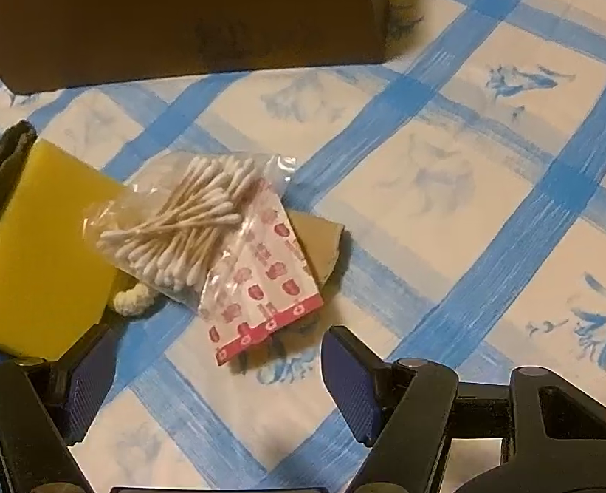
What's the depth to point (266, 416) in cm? 25.0
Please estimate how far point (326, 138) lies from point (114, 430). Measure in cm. 20.5
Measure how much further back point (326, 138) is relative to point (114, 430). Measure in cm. 6.6
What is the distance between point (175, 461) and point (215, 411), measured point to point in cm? 3.2
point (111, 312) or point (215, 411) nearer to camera point (215, 411)
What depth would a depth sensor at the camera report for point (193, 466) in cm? 24.5
